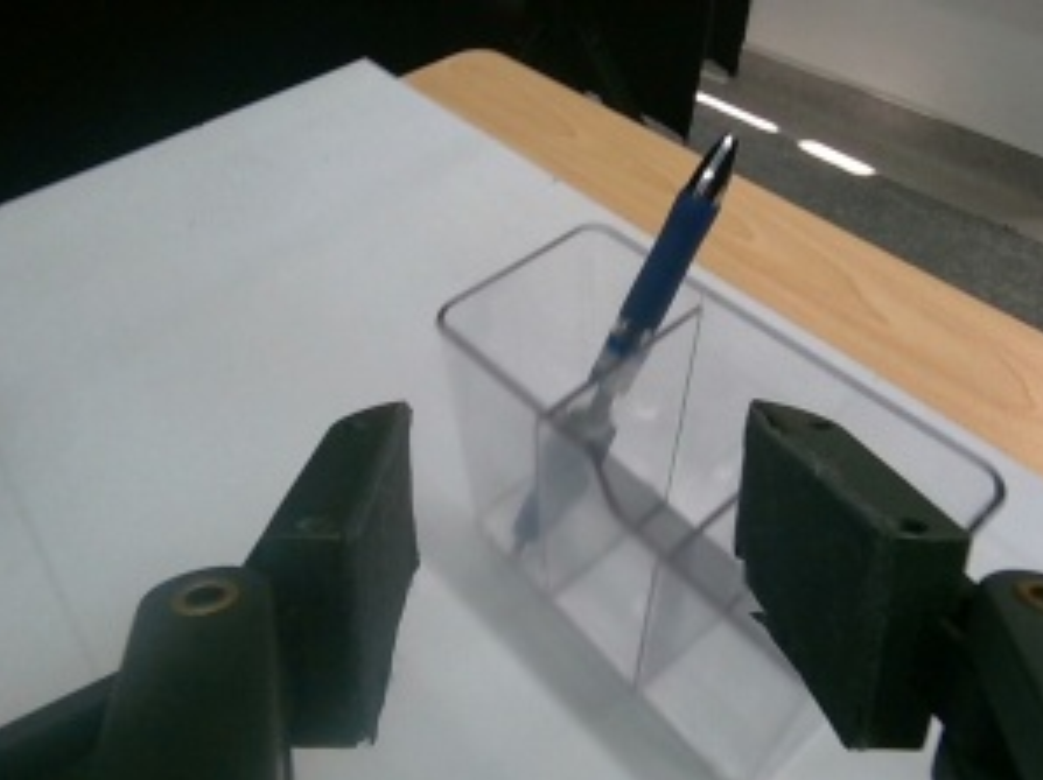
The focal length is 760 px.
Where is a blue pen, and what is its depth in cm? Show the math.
Position in the image: (558, 491)
Edges: (526, 542), (736, 147)
Span in pixels = sqrt((736 - 526)^2 + (542 - 147)^2) = 447 px
Actual span: about 12.5 cm
Depth = focal length * actual span / span in pixels = 760 * 12.5 / 447 = 21.3 cm
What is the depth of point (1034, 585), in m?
0.067
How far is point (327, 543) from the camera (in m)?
0.071
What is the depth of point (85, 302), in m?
0.369
